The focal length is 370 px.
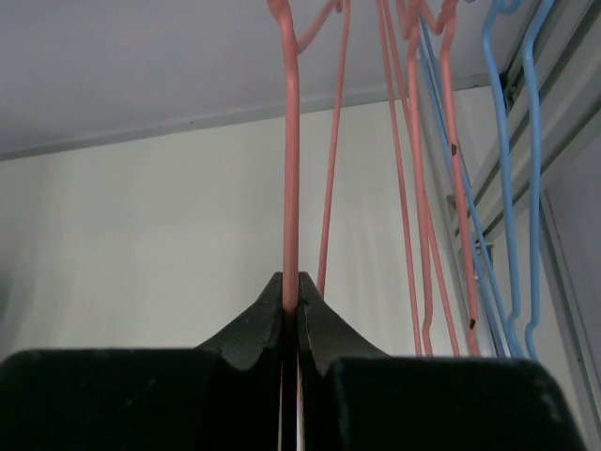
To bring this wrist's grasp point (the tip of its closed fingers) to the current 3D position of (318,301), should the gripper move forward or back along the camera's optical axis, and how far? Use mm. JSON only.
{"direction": "back", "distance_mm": 40}

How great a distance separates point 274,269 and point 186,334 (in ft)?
0.55

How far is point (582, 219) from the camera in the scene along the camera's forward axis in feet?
1.52

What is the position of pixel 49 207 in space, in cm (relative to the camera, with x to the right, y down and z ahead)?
(-47.8, -4.1, 69.2)

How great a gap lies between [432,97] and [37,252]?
0.73 m

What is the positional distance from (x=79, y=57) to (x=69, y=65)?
1.04 inches

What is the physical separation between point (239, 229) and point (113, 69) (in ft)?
1.05

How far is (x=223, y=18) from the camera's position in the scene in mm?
492

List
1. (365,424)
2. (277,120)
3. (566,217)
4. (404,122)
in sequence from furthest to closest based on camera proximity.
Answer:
(277,120)
(404,122)
(566,217)
(365,424)

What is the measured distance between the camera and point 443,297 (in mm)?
503

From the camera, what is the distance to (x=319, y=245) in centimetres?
56.2

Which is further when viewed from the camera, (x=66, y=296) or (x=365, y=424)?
(x=66, y=296)

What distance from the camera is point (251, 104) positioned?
66.2cm

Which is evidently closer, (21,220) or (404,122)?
(404,122)

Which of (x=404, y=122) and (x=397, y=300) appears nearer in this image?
(x=397, y=300)

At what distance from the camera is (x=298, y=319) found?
9.5cm

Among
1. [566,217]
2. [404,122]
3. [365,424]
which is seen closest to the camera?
[365,424]

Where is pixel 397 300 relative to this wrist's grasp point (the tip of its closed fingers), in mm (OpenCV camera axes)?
(140, 80, 366)

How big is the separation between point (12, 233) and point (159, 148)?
324 millimetres

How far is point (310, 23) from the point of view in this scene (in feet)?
1.64

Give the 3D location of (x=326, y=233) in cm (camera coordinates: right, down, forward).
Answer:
(3.9, 0.7, 56.1)

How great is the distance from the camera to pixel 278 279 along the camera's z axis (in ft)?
0.43

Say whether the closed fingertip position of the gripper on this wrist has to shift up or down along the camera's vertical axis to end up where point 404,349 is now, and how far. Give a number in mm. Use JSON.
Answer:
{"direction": "down", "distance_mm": 142}

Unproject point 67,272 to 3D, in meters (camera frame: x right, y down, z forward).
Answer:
(-0.408, 0.076, 0.638)

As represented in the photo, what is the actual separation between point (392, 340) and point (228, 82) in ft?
1.56

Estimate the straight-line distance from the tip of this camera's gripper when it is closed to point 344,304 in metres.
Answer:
0.39

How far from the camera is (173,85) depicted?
0.61 meters
